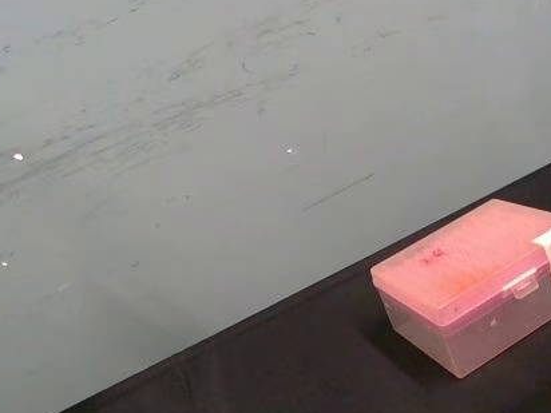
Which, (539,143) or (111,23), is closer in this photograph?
(111,23)

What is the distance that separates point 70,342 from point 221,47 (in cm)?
41.0

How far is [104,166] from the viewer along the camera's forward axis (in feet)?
2.042

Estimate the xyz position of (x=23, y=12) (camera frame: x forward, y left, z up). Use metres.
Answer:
(0.557, 0.251, 0.193)

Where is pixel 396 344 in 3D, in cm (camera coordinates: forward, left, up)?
(33.9, -7.9, -9.1)

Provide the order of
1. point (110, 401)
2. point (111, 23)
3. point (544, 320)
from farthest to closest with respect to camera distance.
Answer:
1. point (111, 23)
2. point (110, 401)
3. point (544, 320)

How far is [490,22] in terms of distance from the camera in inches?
28.30

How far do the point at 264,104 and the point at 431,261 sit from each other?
1.299 feet

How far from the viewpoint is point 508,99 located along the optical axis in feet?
2.493

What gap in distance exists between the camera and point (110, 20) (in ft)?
1.913

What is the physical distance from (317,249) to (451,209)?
216 millimetres

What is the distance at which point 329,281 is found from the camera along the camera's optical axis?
44.2 centimetres

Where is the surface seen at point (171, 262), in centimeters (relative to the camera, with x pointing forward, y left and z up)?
(68.3, 13.2, -7.3)

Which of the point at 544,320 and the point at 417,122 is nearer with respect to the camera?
the point at 544,320

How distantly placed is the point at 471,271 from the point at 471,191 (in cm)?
53.4

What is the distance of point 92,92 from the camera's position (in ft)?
1.960

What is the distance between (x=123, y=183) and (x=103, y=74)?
0.123m

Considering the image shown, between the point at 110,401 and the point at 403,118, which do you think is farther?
the point at 403,118

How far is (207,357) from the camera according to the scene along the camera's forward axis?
1.359 feet

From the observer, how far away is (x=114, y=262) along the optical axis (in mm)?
661

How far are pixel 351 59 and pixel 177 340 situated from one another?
43.2 centimetres

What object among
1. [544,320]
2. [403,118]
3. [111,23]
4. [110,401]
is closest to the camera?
[544,320]

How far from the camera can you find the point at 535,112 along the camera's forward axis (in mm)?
782
